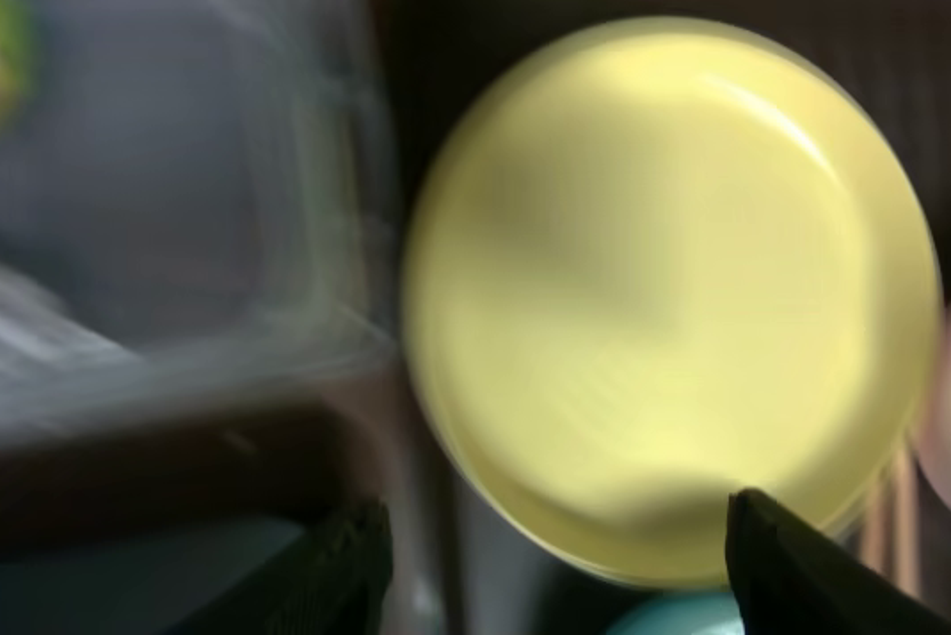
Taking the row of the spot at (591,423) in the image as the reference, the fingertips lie below it.
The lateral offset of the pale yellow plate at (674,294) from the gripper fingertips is 45 millimetres to the right.
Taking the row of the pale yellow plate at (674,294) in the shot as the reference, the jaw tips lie below it.
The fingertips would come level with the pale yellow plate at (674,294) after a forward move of 124 millimetres.
